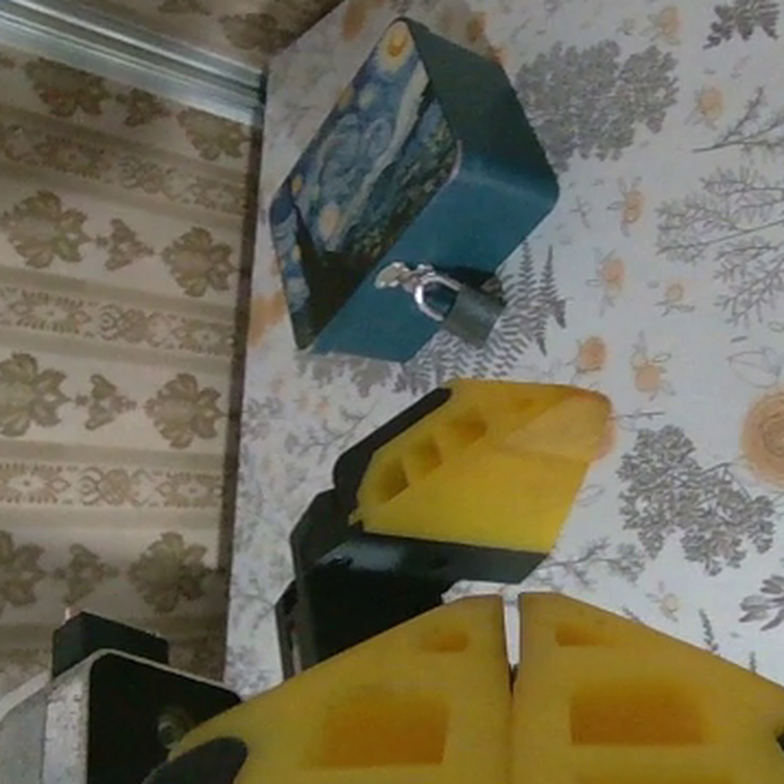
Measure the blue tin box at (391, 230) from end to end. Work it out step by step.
True size ≈ 20.2 cm
Edge pixels: (309, 349), (502, 71)
Size in pixels = √((502 − 309)² + (349 − 71)²) = 338 px
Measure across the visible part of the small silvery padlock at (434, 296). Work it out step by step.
True size ≈ 6.9 cm
Edge pixels: (383, 270), (492, 325)
Size in pixels = √((492 − 383)² + (325 − 270)²) = 122 px
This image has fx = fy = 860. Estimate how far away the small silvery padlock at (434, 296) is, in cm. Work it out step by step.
Depth = focal length × true size / size in pixels = 860 × 6.9 / 122 = 48.6 cm
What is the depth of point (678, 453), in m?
0.39
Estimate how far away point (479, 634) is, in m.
0.08
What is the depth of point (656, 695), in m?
0.07
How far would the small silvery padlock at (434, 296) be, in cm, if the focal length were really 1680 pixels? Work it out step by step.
Depth = focal length × true size / size in pixels = 1680 × 6.9 / 122 = 95.0 cm
